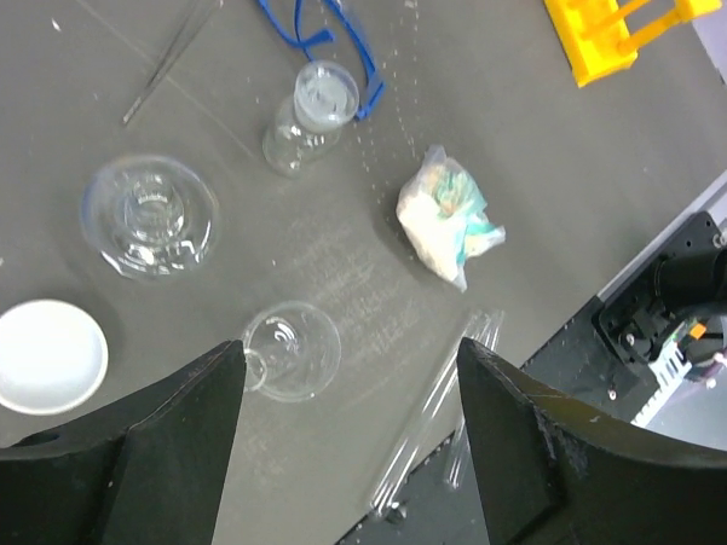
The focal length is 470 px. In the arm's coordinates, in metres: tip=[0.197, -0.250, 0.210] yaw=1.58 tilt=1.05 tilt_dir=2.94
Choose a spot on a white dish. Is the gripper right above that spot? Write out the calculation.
White dish: pixel (44, 355)
Spot straight below the gripper: (255, 356)
Error right in the image ≈ -0.127 m
Error up in the image ≈ -0.001 m
Image right, in the arm's axes = (cos(yaw), sin(yaw)) = (cos(1.58), sin(1.58)) = (-0.009, 1.000)
Image up, in the arm's axes = (-sin(yaw), cos(yaw)) = (-1.000, -0.009)
Move = error right * image right + error up * image up = -0.127 * (-0.009, 1.000) + (-0.001) * (-1.000, -0.009) = (0.002, -0.127) m
New position = tip + move = (0.197, -0.250) + (0.002, -0.127) = (0.199, -0.377) m
Length of the move = sqrt(0.002^2 + (-0.127)^2) = 0.127 m
Lined up (within 0.02 m)? 0.127 >= 0.02, so no
